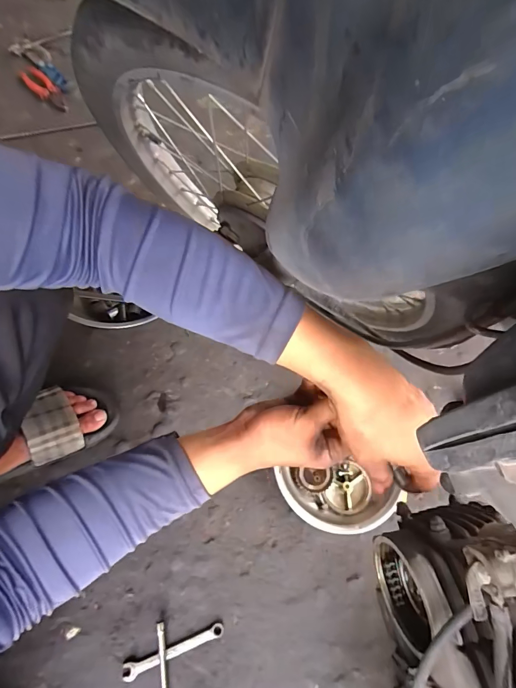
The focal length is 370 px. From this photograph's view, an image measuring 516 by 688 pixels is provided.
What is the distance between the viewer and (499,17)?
0.07 metres

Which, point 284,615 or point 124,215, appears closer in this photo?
point 124,215

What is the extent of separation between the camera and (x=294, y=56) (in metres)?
0.12

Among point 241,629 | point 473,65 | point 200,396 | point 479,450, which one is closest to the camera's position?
point 473,65

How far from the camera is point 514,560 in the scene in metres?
0.20

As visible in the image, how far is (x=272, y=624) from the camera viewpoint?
530mm

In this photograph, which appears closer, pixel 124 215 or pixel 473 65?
pixel 473 65

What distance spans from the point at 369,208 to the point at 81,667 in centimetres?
66.5

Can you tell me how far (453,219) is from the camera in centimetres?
10.1

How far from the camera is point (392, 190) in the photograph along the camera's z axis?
10.7 centimetres

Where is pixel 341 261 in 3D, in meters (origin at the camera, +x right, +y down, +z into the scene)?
(0.036, -0.035, 0.158)

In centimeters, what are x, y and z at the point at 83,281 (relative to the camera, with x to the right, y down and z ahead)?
(-13.8, -5.0, 29.3)

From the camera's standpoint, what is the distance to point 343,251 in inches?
5.92

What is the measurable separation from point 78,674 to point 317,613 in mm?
331

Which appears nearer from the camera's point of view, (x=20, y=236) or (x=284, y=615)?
(x=20, y=236)

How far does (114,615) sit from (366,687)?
14.26 inches

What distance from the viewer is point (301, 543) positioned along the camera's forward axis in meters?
0.58

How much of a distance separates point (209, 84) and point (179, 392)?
0.49 meters

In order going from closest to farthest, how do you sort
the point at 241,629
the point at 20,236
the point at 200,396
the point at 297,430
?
the point at 20,236
the point at 297,430
the point at 241,629
the point at 200,396

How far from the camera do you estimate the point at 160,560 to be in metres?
0.56

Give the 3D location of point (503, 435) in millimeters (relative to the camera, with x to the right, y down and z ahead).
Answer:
(73, 27, 110)

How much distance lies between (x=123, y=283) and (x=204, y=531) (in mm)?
451

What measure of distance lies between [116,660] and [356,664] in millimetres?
329
